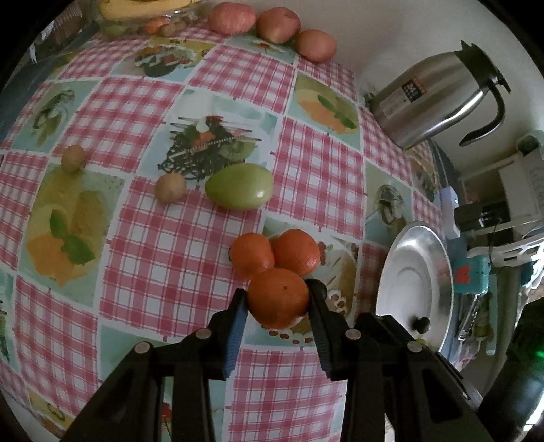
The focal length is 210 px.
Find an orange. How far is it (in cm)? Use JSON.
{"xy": [278, 302], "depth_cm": 10.4}
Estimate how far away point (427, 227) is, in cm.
23.8
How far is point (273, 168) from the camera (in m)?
0.193
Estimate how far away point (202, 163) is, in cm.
16.8
